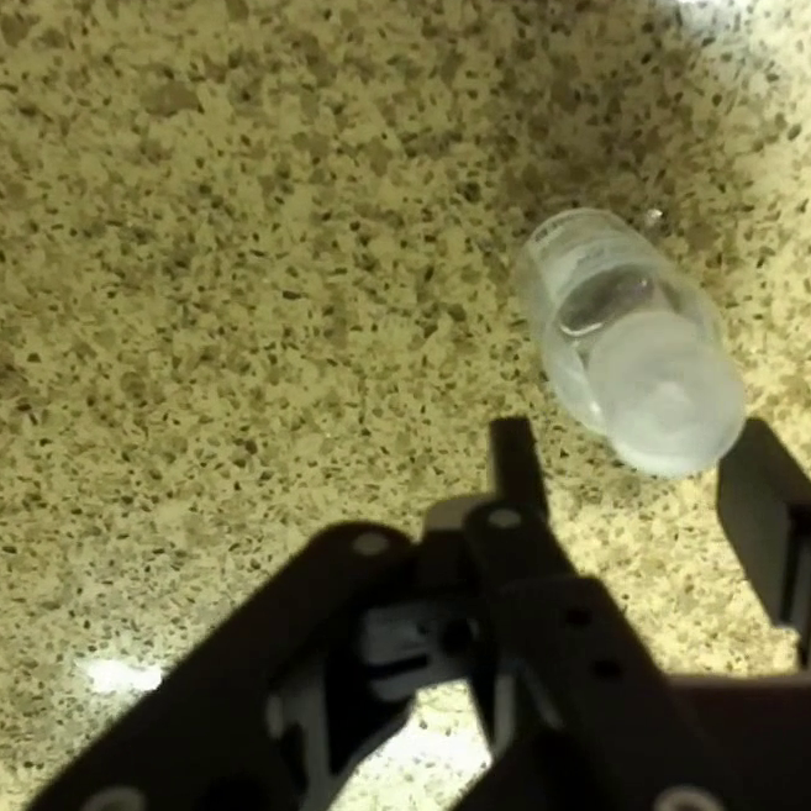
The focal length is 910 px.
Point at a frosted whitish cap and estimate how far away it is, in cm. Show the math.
Location: (661, 370)
Edges: (644, 313), (694, 473)
Span in the image = √((694 - 644)² + (473 - 313)²) = 168 px
Real span ≈ 2.7 cm
Distance = focal length · real span / span in the image = 910 · 2.7 / 168 = 14.6 cm
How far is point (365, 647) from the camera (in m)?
0.113
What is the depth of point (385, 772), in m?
0.290
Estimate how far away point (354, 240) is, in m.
0.233
